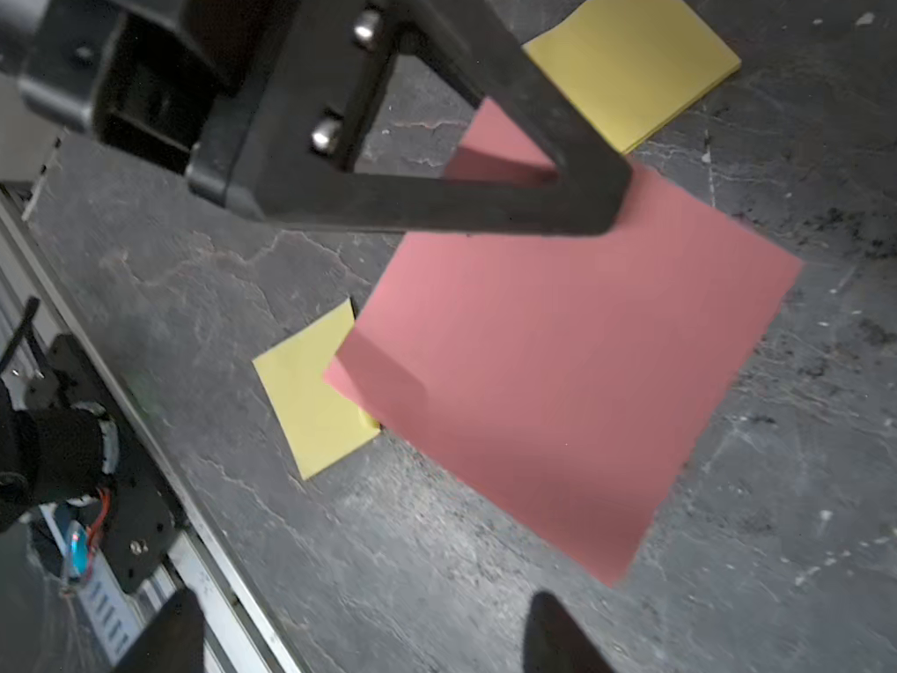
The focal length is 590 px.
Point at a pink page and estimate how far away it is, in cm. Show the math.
Location: (550, 359)
Edges: (469, 484), (652, 170)
Span in pixels = sqrt((652 - 469)^2 + (484 - 170)^2) = 363 px
Physical span ≈ 7.7 cm
Depth = focal length * physical span / span in pixels = 590 * 7.7 / 363 = 12.5 cm
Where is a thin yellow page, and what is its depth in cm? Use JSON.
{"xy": [632, 55], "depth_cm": 29.9}
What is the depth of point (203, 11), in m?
0.094
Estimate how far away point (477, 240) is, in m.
0.134
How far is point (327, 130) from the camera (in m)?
0.116
